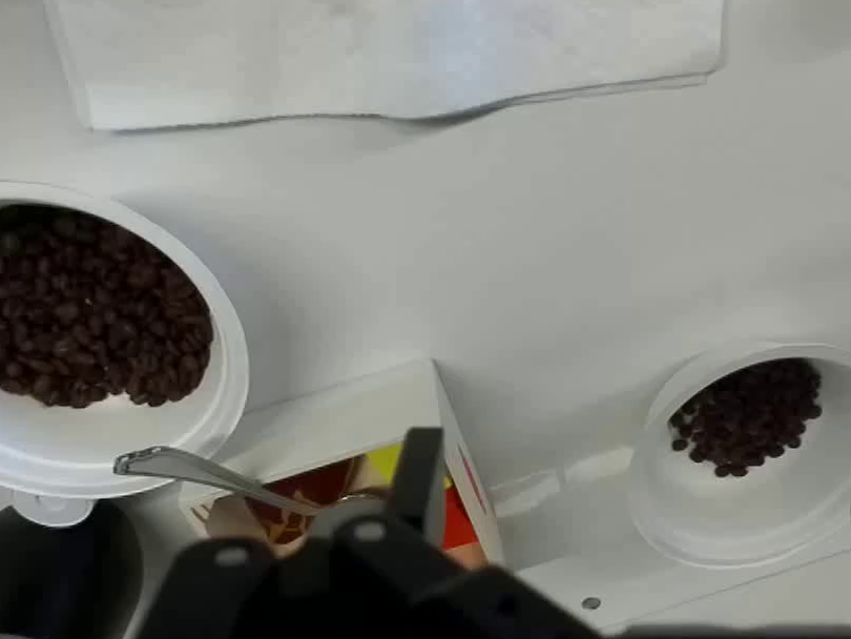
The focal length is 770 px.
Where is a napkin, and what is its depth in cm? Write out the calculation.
Pixel: (393, 57)
Edge pixels: (61, 59), (720, 59)
Apparent size = 720 − 61 = 659 px
True size ≈ 28.3 cm
Depth = focal length × true size ÷ apparent size = 770 × 28.3 ÷ 659 = 33.1 cm
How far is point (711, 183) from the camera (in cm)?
38.7
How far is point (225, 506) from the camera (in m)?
0.396
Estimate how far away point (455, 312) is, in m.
0.407
